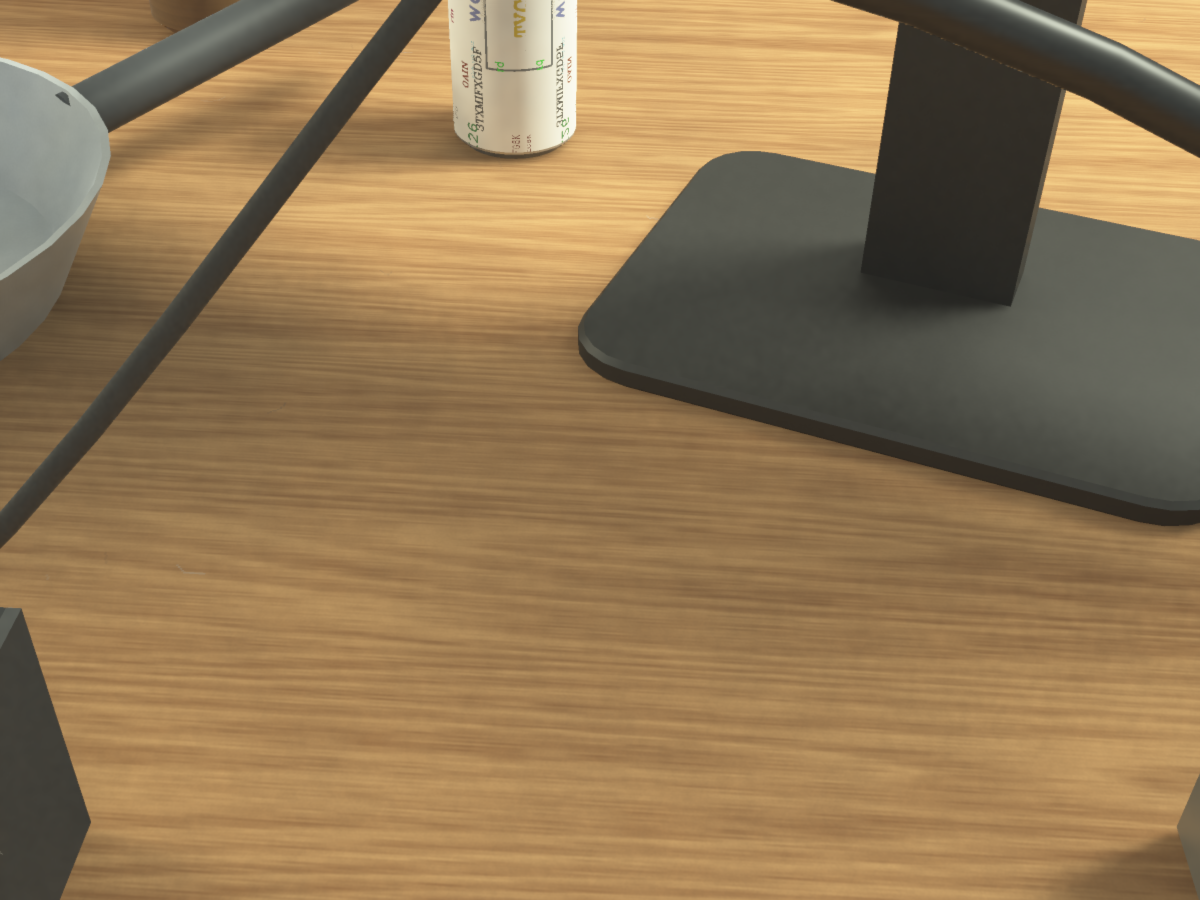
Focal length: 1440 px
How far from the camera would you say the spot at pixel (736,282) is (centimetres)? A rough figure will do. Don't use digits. Fifty-two centimetres
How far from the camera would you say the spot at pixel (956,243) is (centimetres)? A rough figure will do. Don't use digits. Fifty-one centimetres
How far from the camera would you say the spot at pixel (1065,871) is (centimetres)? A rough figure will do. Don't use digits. Thirty-four centimetres
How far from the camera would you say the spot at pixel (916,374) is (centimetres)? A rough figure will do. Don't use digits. Forty-eight centimetres
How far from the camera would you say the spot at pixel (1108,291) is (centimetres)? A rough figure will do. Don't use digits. Fifty-two centimetres
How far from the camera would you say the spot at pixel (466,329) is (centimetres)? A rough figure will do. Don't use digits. Fifty-one centimetres
